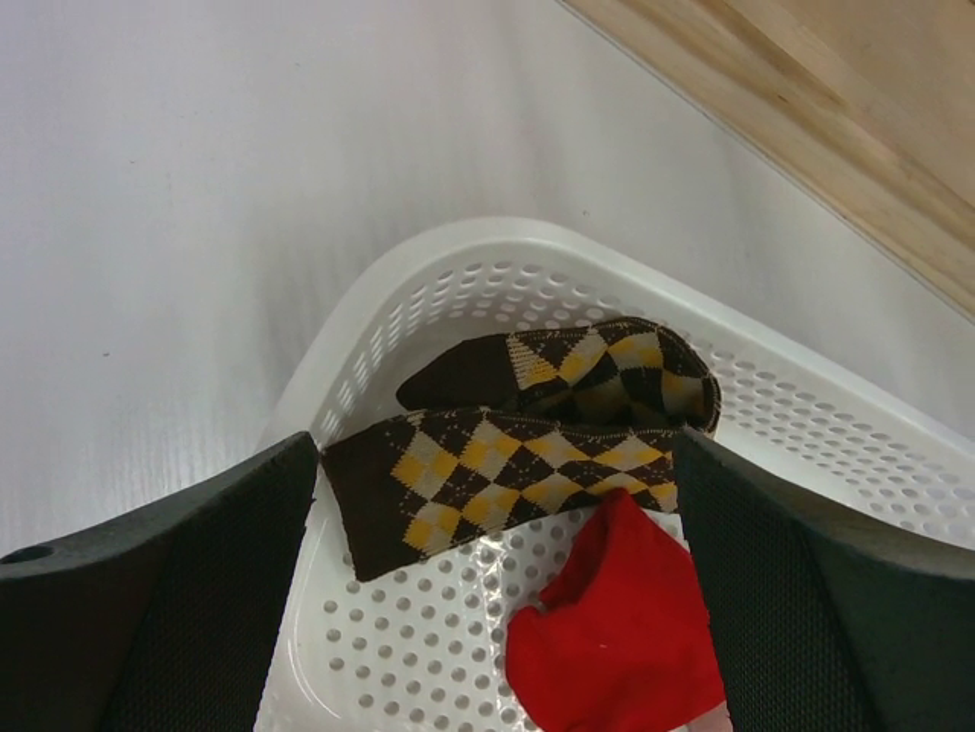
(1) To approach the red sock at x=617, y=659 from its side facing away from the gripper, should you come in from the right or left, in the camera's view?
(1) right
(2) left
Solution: (1) right
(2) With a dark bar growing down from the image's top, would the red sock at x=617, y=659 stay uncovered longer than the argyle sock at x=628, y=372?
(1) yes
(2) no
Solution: (1) yes
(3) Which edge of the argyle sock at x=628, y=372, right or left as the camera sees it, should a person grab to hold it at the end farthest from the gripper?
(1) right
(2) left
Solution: (1) right
